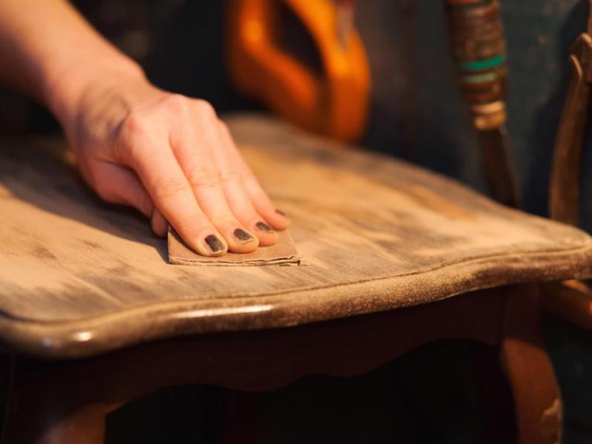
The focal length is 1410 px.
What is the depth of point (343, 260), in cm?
76.0
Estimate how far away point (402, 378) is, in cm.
100.0
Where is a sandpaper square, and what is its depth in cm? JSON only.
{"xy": [237, 260], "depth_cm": 74.6}
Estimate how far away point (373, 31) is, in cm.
103.8
